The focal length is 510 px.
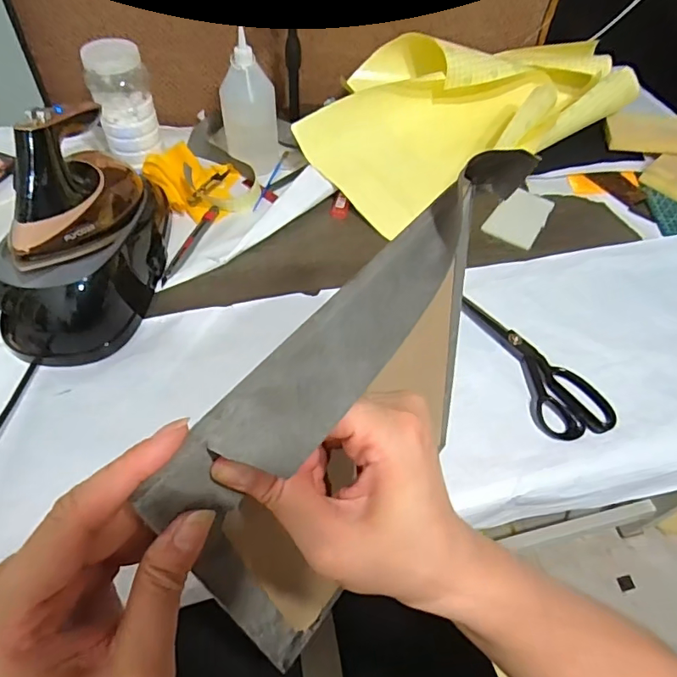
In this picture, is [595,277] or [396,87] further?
[396,87]

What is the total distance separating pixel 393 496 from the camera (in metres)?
0.202

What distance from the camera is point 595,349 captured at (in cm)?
59.9

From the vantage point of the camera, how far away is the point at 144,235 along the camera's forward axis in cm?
66.0

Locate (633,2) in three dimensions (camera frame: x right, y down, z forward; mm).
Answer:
(521, -593, 894)

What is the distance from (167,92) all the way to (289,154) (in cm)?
24.1

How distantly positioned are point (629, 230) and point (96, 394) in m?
0.746

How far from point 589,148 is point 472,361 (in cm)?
50.9

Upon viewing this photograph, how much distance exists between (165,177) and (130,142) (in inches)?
2.91

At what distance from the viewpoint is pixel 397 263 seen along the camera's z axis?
25.9 centimetres

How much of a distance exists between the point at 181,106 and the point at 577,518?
3.762 ft

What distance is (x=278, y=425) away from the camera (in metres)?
0.200

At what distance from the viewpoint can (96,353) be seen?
1.869 feet

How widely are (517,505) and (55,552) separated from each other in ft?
1.448

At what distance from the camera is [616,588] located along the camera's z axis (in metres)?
1.097

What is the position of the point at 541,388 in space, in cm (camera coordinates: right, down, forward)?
(22.2, 5.4, 55.3)

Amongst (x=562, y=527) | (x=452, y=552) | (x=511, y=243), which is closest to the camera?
(x=452, y=552)

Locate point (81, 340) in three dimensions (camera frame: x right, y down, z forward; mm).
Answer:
(-285, 2, 563)

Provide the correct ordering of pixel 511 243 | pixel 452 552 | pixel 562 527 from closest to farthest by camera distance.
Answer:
1. pixel 452 552
2. pixel 511 243
3. pixel 562 527

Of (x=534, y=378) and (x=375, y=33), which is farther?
(x=375, y=33)

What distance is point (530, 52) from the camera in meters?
0.866

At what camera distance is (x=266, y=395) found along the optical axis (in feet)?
0.680

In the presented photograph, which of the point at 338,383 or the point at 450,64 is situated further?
the point at 450,64
